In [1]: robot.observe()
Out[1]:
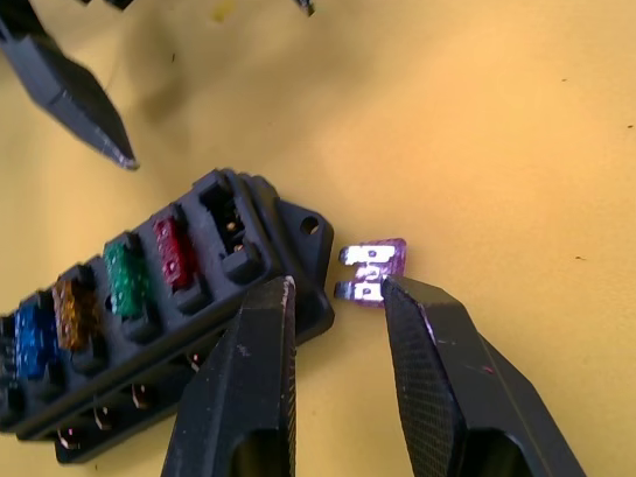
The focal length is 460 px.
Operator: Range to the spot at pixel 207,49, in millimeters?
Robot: 192
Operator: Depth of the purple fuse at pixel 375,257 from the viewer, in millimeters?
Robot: 127
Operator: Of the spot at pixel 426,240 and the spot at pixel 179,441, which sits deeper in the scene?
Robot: spot at pixel 426,240
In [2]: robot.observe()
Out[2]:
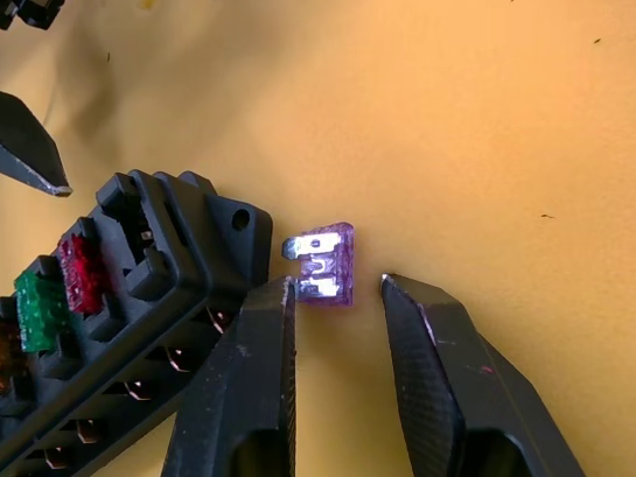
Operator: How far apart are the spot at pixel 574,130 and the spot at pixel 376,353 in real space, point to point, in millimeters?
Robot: 62
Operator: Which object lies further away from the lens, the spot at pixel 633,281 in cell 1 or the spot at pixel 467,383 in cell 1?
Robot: spot at pixel 633,281 in cell 1
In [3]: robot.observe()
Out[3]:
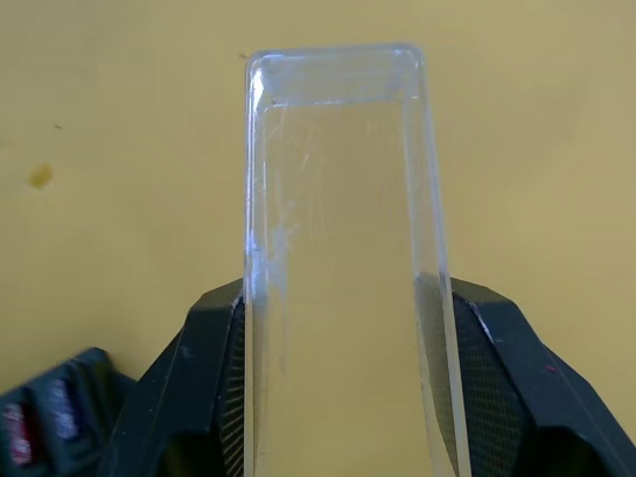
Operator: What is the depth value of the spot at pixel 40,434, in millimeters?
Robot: 146
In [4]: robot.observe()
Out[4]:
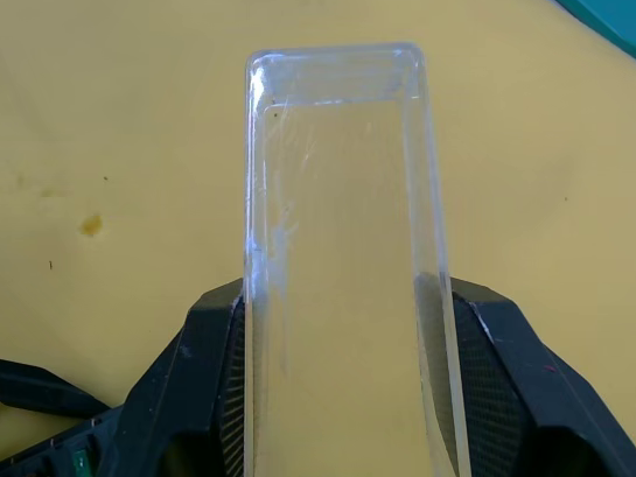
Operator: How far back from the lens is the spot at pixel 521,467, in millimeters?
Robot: 61
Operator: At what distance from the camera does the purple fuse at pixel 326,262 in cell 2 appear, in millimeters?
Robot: 105
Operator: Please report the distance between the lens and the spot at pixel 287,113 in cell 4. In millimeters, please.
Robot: 111
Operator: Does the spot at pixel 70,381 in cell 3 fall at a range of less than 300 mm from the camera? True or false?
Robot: true
